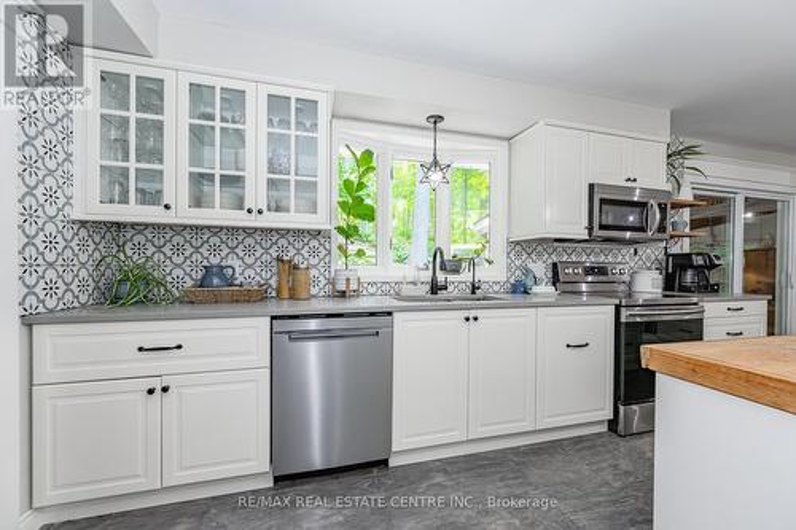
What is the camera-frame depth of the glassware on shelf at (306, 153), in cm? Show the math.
Opposite edges: (305, 136), (305, 176)
Real size across the line of sight ≈ 23.9 cm
Size in the image = 176 - 136 = 40 px
Focal length ≈ 400 px
Depth = focal length · real size / size in the image = 400 · 23.9 / 40 = 239.0 cm
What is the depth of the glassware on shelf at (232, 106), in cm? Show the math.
Opposite edges: (232, 88), (232, 123)
Real size across the line of sight ≈ 19.9 cm
Size in the image = 123 - 88 = 35 px
Depth = focal length · real size / size in the image = 400 · 19.9 / 35 = 227.4 cm
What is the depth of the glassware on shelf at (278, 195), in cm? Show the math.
Opposite edges: (278, 178), (278, 212)
Real size across the line of sight ≈ 20.3 cm
Size in the image = 212 - 178 = 34 px
Depth = focal length · real size / size in the image = 400 · 20.3 / 34 = 238.8 cm
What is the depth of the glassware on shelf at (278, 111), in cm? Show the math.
Opposite edges: (278, 95), (278, 128)
Real size across the line of sight ≈ 19.5 cm
Size in the image = 128 - 95 = 33 px
Depth = focal length · real size / size in the image = 400 · 19.5 / 33 = 236.4 cm
